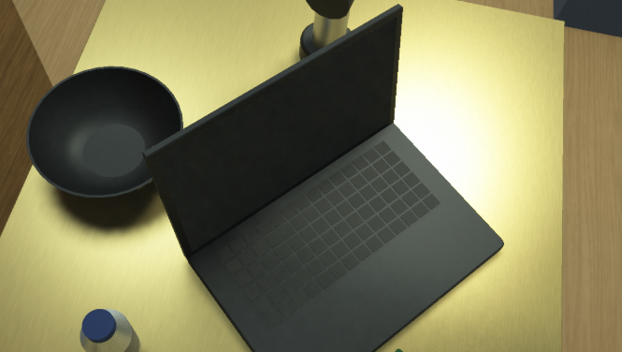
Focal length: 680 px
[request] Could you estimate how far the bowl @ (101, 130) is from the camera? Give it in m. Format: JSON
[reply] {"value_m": 0.872}
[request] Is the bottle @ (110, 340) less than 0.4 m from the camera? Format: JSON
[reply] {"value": false}
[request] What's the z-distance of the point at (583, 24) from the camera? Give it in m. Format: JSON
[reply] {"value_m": 2.167}
